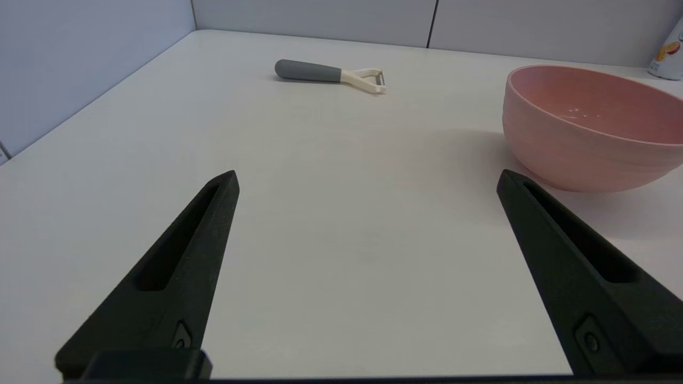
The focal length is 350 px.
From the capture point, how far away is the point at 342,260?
0.759 ft

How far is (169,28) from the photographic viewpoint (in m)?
0.514

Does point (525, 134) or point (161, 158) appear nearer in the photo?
point (525, 134)

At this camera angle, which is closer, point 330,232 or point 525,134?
point 330,232

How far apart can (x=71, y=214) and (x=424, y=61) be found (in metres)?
0.492

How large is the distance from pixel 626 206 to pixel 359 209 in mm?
234

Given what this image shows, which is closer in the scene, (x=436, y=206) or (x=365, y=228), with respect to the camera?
(x=365, y=228)

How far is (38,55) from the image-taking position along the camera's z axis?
308 millimetres

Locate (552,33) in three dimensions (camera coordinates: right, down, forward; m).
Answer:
(0.346, -0.275, 0.574)

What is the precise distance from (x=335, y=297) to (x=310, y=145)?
0.171 metres

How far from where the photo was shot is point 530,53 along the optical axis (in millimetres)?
597

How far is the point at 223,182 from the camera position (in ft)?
0.362

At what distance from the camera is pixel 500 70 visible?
1.761ft

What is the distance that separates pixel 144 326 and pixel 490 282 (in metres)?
0.211

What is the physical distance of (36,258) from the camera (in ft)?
0.707

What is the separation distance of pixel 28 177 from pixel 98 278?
139 mm

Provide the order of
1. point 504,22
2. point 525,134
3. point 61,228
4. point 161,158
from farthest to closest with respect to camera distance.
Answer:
point 504,22
point 161,158
point 525,134
point 61,228

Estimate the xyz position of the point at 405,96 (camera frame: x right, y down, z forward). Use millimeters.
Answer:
(74, -128, 437)

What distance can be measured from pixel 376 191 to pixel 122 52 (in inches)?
14.48

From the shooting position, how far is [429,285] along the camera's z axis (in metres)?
0.221

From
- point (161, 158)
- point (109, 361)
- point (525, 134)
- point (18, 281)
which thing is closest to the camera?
point (109, 361)

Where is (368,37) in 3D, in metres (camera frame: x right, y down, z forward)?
(0.037, -0.275, 0.592)

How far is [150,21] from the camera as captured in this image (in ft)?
1.531
